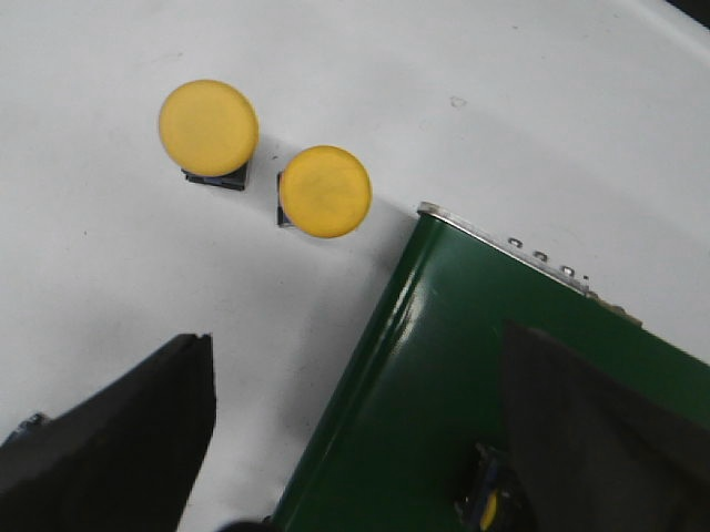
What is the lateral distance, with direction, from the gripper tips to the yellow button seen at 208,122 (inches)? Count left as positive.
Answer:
2.2
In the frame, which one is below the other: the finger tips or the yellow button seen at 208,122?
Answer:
the finger tips
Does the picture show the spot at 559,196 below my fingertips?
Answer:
no
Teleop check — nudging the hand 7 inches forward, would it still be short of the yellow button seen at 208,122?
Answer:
no
